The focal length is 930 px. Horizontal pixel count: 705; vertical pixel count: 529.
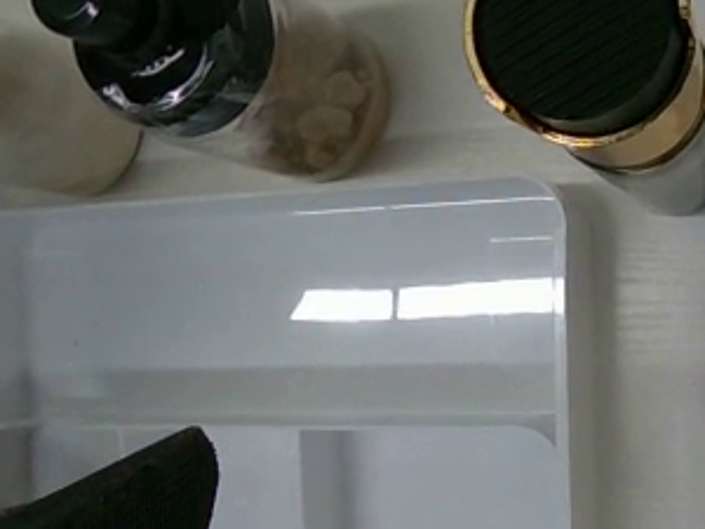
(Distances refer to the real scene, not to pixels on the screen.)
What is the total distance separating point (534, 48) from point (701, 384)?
18.6cm

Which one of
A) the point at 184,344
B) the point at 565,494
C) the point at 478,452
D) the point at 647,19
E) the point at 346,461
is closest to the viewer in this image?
the point at 647,19

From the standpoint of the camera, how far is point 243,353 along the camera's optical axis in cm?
39.8

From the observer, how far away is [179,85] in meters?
0.28

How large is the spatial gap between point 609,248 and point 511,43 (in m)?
0.17

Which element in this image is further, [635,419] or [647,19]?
[635,419]

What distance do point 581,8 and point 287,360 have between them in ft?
0.80

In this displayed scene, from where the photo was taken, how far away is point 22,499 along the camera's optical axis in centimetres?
44.2

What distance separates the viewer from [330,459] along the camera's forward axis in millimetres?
377

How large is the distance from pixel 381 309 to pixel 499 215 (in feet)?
0.20

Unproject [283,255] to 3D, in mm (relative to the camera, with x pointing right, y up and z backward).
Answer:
(-27, 3, -391)

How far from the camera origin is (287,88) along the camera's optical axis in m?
0.31

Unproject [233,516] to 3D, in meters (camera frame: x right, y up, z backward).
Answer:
(-0.049, -0.106, -0.396)

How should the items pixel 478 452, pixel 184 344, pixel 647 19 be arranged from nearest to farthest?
pixel 647 19 < pixel 478 452 < pixel 184 344

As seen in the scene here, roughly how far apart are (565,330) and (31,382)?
26.1 cm

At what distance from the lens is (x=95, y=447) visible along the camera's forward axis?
428mm

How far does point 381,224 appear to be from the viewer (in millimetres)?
372

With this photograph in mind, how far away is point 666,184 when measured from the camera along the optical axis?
0.813 feet

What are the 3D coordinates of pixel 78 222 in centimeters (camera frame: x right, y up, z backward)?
(-11.8, 1.8, -43.5)

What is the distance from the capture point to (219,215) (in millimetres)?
404

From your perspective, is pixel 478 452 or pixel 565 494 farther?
pixel 478 452

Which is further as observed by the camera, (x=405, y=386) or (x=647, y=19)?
(x=405, y=386)

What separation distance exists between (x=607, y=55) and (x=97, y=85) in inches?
7.02
